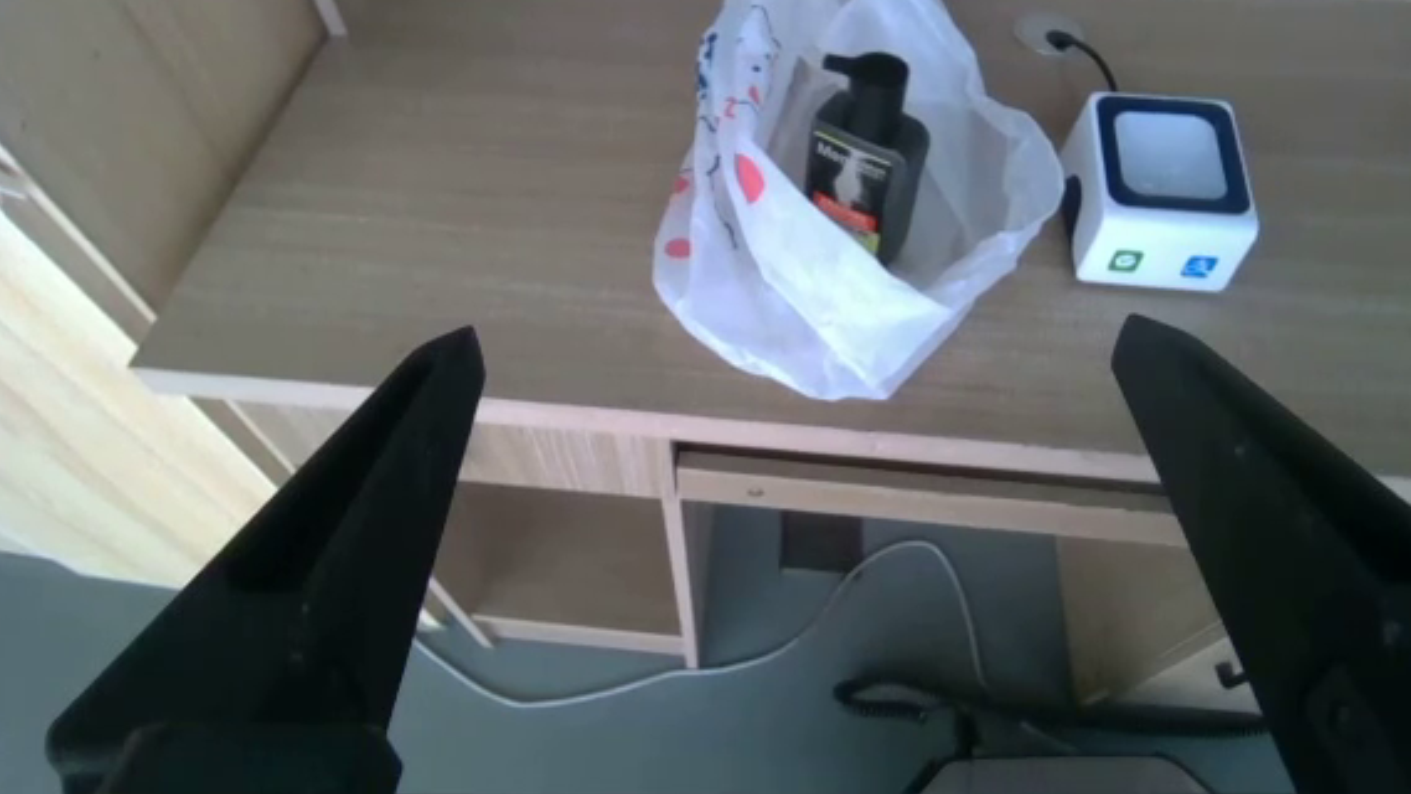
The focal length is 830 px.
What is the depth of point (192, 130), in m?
0.538
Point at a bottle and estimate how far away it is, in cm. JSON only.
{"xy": [871, 142], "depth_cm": 43.9}
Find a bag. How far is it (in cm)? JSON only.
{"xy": [827, 321], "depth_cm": 42.5}
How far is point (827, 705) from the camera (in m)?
1.027
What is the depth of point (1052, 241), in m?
0.532
